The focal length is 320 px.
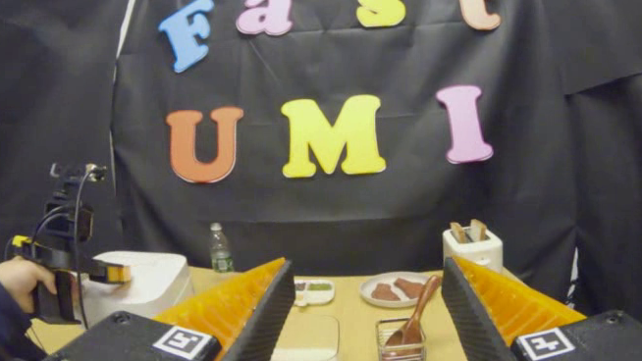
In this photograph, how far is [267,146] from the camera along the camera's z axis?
1.12 m

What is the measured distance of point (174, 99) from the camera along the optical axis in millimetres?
1162

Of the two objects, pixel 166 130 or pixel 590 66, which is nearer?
pixel 590 66

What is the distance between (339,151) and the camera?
109.9 centimetres

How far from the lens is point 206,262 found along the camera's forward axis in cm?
112.1

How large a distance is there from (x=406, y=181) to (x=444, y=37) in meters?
0.65

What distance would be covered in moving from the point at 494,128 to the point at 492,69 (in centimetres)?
26.3

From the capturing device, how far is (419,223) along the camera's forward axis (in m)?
1.04

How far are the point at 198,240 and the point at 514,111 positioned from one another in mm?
1307

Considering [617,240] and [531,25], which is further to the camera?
[531,25]

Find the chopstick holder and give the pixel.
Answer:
(402, 354)

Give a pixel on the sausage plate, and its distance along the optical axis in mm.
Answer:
[394, 290], 804 mm

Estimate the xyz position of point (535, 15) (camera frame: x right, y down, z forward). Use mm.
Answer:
(895, -778, 924)

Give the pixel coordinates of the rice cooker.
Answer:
[140, 281]

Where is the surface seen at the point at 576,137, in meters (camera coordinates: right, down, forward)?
(0.936, -0.147, 0.871)

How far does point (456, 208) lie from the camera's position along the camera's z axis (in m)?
1.02

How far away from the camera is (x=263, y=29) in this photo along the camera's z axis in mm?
1129

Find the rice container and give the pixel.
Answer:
(302, 359)

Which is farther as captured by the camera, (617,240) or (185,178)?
(185,178)

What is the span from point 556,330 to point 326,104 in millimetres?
1115

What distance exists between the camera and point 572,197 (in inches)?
35.92
